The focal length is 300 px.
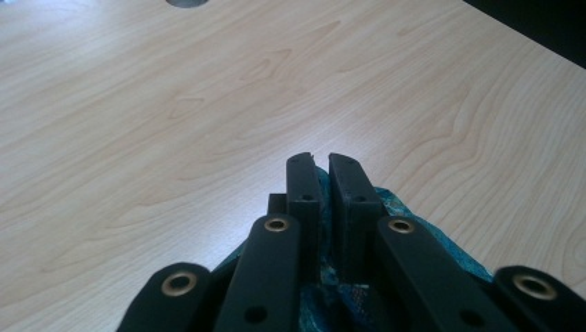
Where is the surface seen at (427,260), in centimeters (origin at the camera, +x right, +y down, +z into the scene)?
(2.7, 1.9, 6.0)

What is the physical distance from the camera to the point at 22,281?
0.570ft

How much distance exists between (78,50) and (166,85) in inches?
3.64

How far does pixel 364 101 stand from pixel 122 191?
8.00 inches

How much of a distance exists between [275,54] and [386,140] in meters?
0.131

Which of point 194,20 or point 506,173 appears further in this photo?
point 194,20

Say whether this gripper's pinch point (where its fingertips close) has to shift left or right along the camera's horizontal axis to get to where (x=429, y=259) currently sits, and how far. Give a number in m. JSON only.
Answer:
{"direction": "right", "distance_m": 0.018}

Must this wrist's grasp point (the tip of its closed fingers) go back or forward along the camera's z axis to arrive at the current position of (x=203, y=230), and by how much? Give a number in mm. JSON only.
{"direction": "forward", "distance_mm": 83}

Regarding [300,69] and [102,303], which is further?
[300,69]

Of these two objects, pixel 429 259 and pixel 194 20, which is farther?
pixel 194 20

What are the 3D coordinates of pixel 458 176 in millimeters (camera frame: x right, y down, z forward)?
(129, 8, 232)

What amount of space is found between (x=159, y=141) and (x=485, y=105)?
11.16 inches

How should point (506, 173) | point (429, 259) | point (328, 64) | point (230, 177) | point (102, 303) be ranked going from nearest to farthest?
point (429, 259) → point (102, 303) → point (230, 177) → point (506, 173) → point (328, 64)

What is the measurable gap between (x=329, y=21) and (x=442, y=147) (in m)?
0.175

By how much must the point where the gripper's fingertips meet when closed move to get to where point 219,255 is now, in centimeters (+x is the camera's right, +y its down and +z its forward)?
(-5.6, 4.9, 7.6)

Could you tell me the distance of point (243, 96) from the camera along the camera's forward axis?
256 mm

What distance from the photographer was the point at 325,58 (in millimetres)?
286

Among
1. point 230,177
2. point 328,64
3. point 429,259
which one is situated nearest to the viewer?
point 429,259

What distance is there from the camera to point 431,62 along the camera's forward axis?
295 millimetres

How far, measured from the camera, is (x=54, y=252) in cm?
18.3

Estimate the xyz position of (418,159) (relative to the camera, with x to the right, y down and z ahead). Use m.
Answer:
(0.099, -0.005, 0.237)

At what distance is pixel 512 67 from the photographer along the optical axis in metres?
0.301

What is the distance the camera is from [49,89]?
0.799ft

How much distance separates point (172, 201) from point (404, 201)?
0.164 metres

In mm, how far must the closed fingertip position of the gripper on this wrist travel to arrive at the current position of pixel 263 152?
121

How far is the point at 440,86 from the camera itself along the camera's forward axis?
280 mm

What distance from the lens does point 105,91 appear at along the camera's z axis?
24.6 cm
